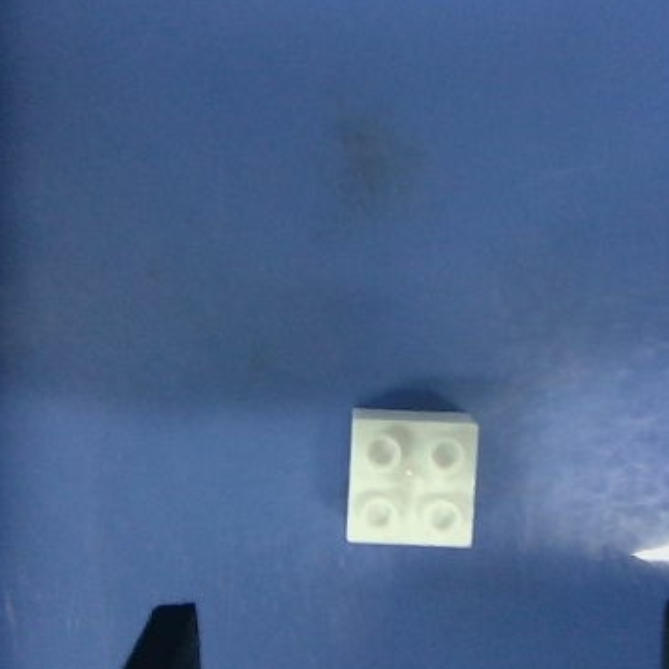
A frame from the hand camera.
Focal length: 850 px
In the pointing direction, the distance still to close between the jaws and the large shallow blue plastic tray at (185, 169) is 10 cm.
The white block is located 8 cm from the end effector's fingertips.
The lateral move that lines the hand up with the large shallow blue plastic tray is 7 cm to the left.
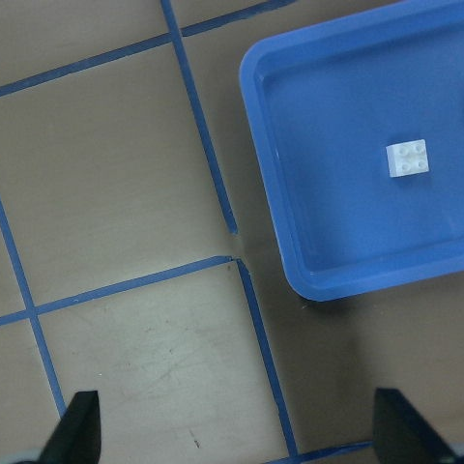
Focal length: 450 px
In the pointing direction, the distance still to close between the jaws and the large shallow blue plastic tray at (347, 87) is 32 cm.
The white block at (407, 157) is located 37 cm from the end effector's fingertips.
The lateral move that lines the hand up with the large shallow blue plastic tray is 14 cm to the right.
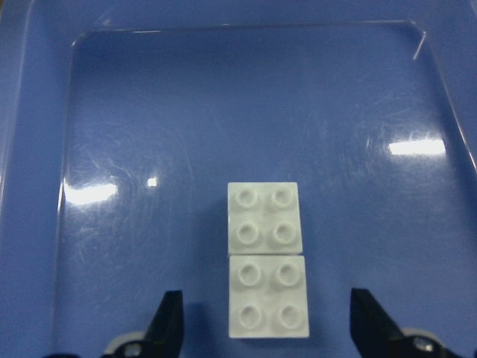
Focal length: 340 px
In the pointing direction, the distance still to close between the jaws and the large shallow blue plastic tray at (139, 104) is 4 cm.
The block at (267, 283) is located 2 cm from the end effector's fingertips.
The lateral move that lines the hand up with the large shallow blue plastic tray is 7 cm to the left.
